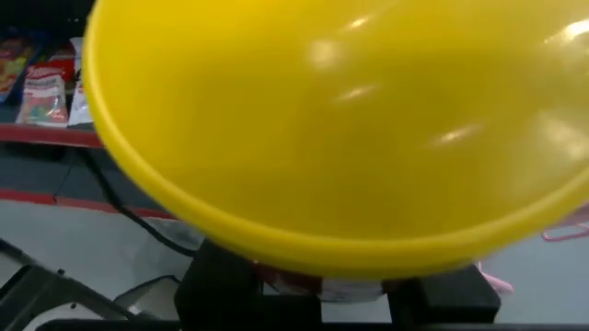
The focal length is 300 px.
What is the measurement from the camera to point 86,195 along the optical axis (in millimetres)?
1069

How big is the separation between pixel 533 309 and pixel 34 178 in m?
1.767

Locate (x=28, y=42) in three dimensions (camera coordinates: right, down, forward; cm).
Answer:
(-67.6, -31.9, 77.9)

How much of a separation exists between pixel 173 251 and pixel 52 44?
0.698m

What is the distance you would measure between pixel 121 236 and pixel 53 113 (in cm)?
54.2

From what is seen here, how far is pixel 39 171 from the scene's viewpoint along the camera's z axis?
1125mm

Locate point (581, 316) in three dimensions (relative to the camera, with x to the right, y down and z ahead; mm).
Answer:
(897, 466, 930)

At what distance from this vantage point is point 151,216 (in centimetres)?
103.8

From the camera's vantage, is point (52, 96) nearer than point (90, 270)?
Yes

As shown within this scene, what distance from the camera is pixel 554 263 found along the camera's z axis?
3.257 feet

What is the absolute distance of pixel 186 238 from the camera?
1.057 meters

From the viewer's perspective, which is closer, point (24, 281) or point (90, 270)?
point (24, 281)

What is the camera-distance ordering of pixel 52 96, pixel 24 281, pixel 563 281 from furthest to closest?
pixel 563 281 > pixel 52 96 > pixel 24 281

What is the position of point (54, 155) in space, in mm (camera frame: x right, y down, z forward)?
(-896, -39, 1145)

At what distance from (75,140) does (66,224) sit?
0.595 meters

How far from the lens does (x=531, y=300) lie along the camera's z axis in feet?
3.125

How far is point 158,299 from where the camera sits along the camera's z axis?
77.0 centimetres

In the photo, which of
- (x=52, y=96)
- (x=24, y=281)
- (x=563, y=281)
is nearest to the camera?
(x=24, y=281)

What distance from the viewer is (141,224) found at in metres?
1.057

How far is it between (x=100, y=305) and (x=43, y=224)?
37.45 inches

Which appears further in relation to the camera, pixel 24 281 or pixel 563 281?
pixel 563 281

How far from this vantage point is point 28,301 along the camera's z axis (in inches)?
16.16

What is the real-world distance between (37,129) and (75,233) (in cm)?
55.5
